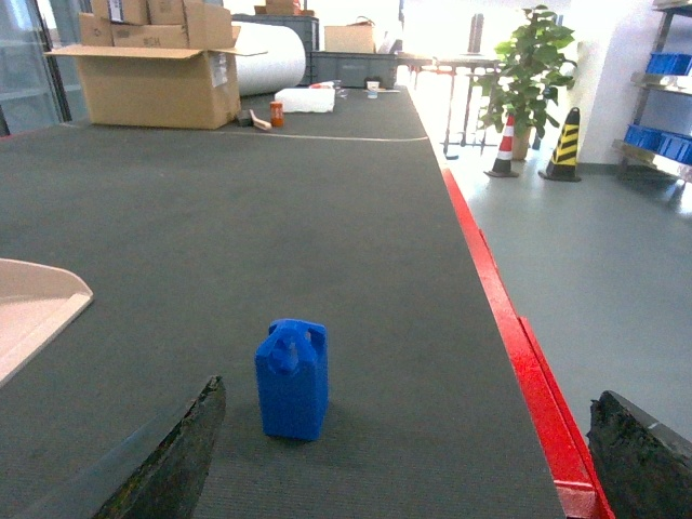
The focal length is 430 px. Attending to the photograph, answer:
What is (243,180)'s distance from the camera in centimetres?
97.5

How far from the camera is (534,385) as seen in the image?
0.409m

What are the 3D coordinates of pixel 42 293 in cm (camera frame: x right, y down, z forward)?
(-36.9, 3.0, 50.7)

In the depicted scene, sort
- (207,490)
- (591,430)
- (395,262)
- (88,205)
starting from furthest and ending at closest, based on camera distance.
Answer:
(88,205), (395,262), (207,490), (591,430)

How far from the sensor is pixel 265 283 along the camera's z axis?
56.4 cm

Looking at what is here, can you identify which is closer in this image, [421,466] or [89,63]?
[421,466]

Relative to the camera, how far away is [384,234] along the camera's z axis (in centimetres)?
73.2

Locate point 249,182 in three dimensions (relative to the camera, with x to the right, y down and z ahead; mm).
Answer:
(-235, -192, 961)

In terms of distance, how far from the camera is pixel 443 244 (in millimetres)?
694

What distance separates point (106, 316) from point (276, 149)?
840 mm

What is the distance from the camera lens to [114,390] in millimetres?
384

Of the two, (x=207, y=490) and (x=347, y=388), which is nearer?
(x=207, y=490)

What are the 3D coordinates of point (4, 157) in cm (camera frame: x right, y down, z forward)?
(-87.3, -27.8, 106.9)

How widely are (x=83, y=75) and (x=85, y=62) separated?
0.042 m

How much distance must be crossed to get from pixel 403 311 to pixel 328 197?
1.454 ft

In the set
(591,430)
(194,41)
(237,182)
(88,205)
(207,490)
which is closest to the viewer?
(591,430)

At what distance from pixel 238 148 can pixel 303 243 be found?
65.5 centimetres

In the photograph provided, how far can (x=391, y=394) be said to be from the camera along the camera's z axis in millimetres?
387

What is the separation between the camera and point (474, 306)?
20.66 inches

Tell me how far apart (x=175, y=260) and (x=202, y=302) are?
13.5cm

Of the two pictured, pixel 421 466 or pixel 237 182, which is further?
pixel 237 182

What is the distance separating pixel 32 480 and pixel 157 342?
16.4 cm

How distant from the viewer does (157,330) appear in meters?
0.466
